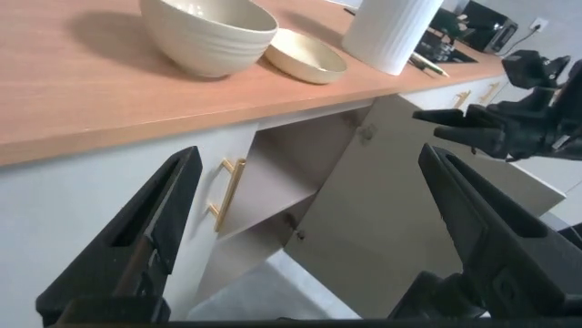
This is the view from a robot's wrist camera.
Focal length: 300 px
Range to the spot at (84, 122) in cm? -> About 19.5 cm.
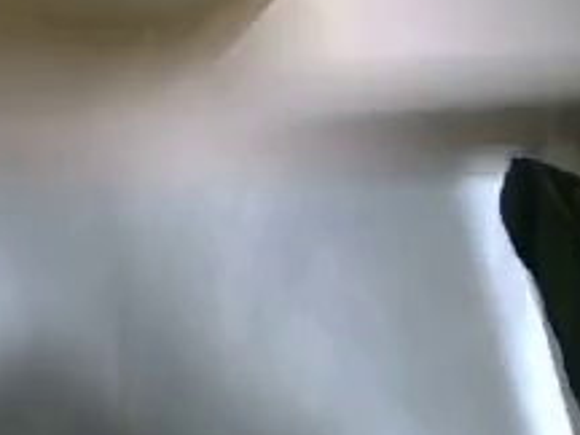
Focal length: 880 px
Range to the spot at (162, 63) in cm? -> About 27.2 cm.
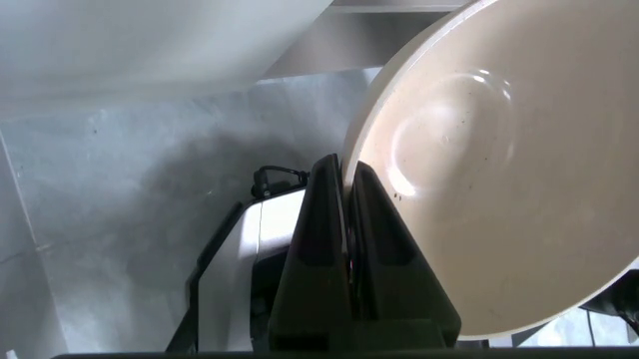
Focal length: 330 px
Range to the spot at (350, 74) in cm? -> About 83.8 cm.
